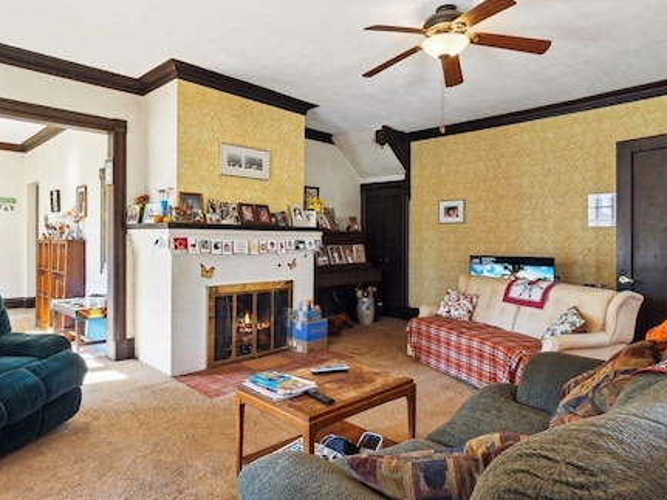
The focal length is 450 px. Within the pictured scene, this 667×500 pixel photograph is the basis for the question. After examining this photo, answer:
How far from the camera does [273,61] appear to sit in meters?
3.74

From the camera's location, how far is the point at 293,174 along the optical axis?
4865mm

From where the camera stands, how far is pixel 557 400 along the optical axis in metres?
2.14

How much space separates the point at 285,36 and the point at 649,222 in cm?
342

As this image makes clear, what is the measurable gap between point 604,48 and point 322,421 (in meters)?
3.61

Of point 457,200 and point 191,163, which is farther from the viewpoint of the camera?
point 457,200

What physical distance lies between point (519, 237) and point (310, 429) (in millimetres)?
4323

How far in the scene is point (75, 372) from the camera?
2.62m

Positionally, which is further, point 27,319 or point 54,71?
point 27,319

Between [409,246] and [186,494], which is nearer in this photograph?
[186,494]

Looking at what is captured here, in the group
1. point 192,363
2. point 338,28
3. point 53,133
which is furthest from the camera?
point 53,133

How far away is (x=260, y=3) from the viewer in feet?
9.26

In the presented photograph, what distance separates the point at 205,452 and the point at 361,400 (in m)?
1.00

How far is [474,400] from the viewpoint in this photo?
2265 millimetres

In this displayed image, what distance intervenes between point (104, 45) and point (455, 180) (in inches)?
170

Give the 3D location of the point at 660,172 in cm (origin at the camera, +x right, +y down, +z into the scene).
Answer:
(267, -65, 408)

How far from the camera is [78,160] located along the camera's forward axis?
5.46 metres

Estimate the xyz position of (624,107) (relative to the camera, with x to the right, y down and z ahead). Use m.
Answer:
(2.83, -1.41, 4.79)

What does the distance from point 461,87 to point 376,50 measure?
133cm

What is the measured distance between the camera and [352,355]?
4671 millimetres

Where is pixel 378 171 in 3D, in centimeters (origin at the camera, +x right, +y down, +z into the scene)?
(63, -116, 675)

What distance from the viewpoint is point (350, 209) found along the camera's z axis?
6894 mm

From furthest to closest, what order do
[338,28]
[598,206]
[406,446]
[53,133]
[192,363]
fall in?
1. [53,133]
2. [598,206]
3. [192,363]
4. [338,28]
5. [406,446]
